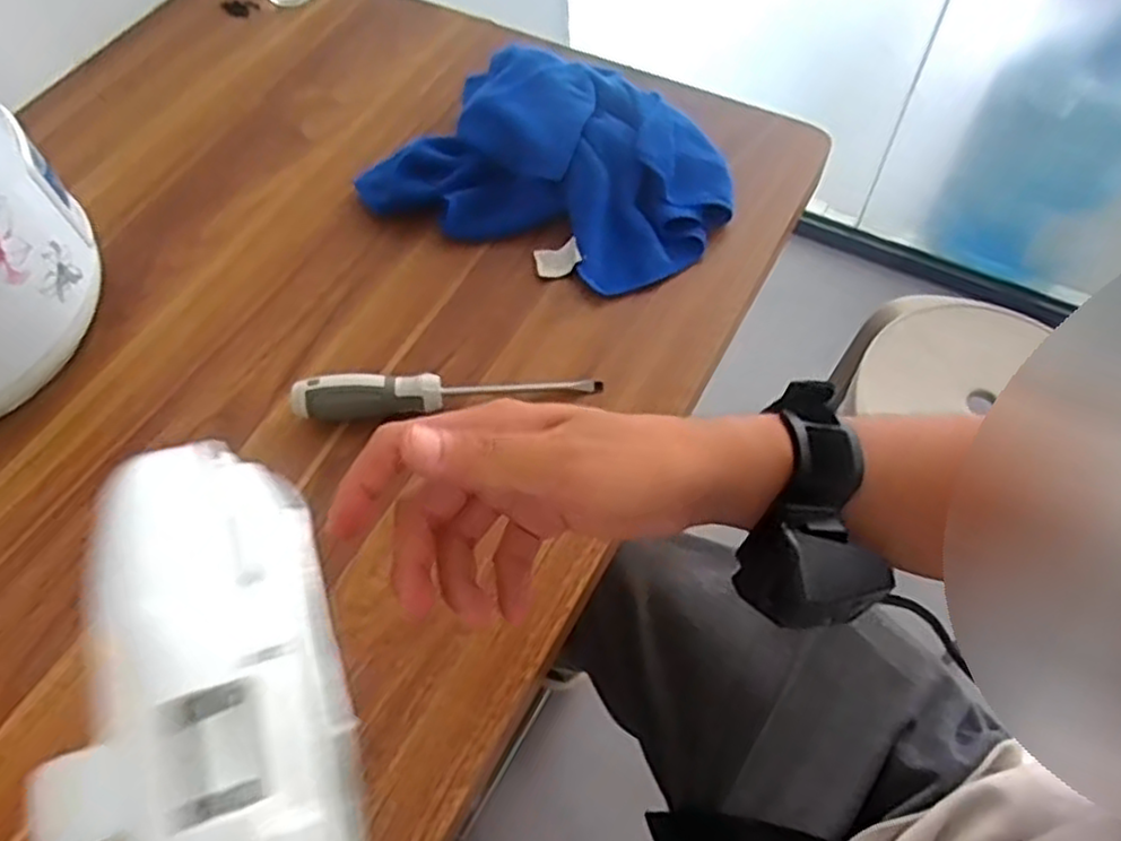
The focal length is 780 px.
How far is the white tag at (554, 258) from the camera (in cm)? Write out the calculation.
Edge pixels: (535, 269), (580, 252)
Actual size across the view ≈ 3.3 cm
Size in the image = √((580 - 535)² + (269 - 252)²) = 48 px
Depth = focal length · actual size / size in the image = 780 · 3.3 / 48 = 53.6 cm
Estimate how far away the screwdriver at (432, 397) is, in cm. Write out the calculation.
Edge pixels: (290, 391), (602, 391)
Actual size across the view ≈ 19.2 cm
Size in the image = 602 - 290 = 312 px
Depth = focal length · actual size / size in the image = 780 · 19.2 / 312 = 48.0 cm
